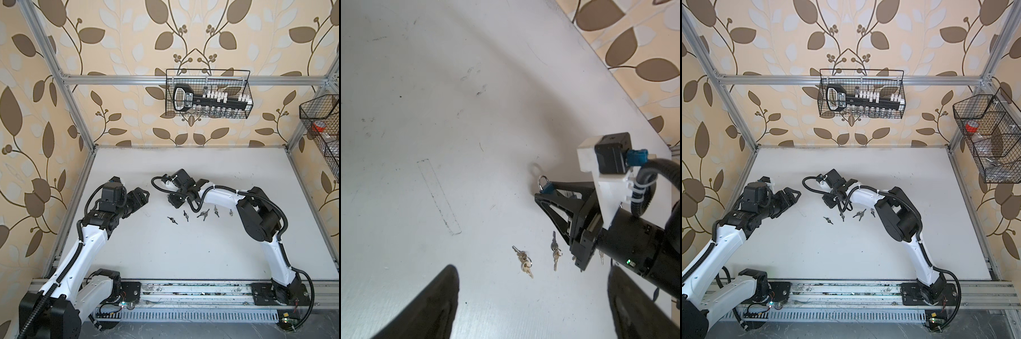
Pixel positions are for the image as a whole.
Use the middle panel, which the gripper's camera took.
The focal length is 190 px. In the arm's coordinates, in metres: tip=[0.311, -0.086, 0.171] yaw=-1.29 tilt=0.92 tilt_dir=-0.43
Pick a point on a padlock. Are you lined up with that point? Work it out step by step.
Padlock: at (545, 188)
Going straight down, the gripper lands at: (440, 238)
Gap right in the image ~ 0.128 m
Gap up in the image ~ 0.058 m
Image right, in the arm's axes = (cos(yaw), sin(yaw)) = (cos(-1.29), sin(-1.29)) = (0.277, -0.961)
Image up, in the arm's axes = (-sin(yaw), cos(yaw)) = (0.961, 0.277)
Move = gap right * image right + gap up * image up = 0.128 * (0.277, -0.961) + 0.058 * (0.961, 0.277) = (0.091, -0.107) m
New position = tip + move = (0.311, -0.086) + (0.091, -0.107) = (0.402, -0.193) m
Distance to move = sqrt(0.091**2 + (-0.107)**2) = 0.140 m
Lined up (within 0.02 m)? 0.140 >= 0.02, so no
